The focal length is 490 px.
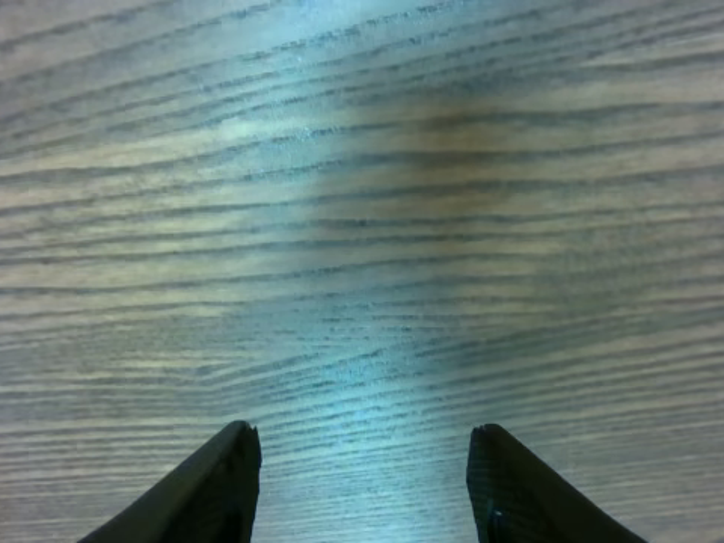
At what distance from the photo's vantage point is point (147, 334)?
155 millimetres

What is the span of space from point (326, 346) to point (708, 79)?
0.13 m

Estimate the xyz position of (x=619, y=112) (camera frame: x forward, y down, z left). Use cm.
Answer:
(12.6, -4.1, -6.7)

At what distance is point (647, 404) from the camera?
0.512 feet

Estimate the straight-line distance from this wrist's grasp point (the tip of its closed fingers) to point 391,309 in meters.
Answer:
0.06

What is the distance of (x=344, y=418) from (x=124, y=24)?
0.13m

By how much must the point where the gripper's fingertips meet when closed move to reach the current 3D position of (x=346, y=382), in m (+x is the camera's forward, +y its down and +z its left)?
(0.063, 0.001, 0.005)

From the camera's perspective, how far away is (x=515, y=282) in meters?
0.14

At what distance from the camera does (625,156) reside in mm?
129

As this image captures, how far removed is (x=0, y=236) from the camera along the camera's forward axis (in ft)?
0.48

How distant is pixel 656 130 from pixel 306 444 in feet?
0.47

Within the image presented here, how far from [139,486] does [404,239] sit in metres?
0.13

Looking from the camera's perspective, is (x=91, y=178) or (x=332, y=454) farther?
(x=332, y=454)

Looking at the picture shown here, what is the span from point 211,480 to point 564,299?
113mm

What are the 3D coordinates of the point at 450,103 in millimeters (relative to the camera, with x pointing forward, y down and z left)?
(127, -44, -23)

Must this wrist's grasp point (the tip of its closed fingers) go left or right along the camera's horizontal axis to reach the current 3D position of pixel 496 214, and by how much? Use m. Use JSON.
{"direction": "right", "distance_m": 0.038}

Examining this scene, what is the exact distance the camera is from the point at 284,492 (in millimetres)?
176

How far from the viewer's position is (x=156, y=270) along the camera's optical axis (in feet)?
0.48

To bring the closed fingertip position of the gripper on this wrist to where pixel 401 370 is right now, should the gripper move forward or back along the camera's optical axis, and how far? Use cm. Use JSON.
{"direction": "forward", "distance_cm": 6.1}

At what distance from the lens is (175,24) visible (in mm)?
123

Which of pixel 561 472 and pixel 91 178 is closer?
pixel 91 178

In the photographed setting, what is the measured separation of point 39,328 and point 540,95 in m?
0.17

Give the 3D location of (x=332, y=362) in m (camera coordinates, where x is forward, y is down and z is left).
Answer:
(0.156, 0.029, 0.009)

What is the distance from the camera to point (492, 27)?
0.12 m
